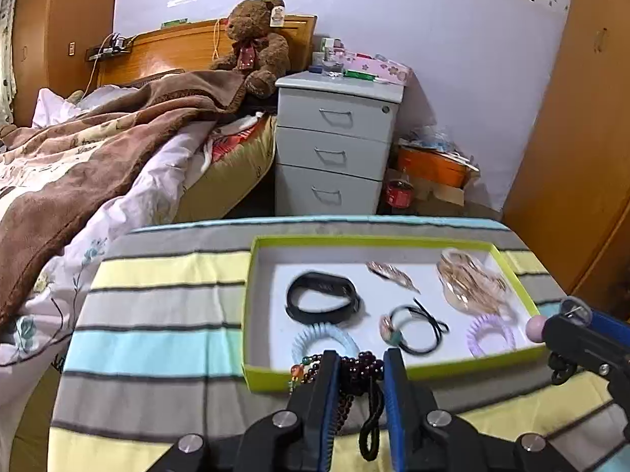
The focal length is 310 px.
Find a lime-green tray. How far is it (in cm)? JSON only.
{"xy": [466, 368], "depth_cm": 24.7}
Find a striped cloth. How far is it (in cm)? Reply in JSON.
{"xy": [172, 335], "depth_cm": 23.3}
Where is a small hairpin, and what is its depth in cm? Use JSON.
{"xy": [392, 275], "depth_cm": 32.7}
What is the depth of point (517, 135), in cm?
122.1
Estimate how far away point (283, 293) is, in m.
0.290
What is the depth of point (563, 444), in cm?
20.8
